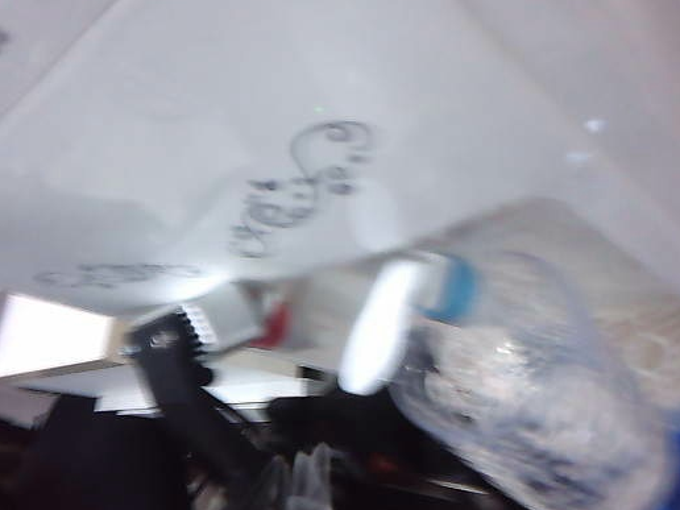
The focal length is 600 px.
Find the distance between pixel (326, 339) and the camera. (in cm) Roughly 31.0 cm.
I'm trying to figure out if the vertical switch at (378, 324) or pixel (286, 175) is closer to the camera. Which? It's pixel (286, 175).
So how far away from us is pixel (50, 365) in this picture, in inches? Pixel (50, 365) sits about 19.7 in away.
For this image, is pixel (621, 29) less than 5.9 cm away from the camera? no
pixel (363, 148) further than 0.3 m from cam no
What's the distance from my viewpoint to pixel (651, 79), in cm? It's 12.3 cm away.
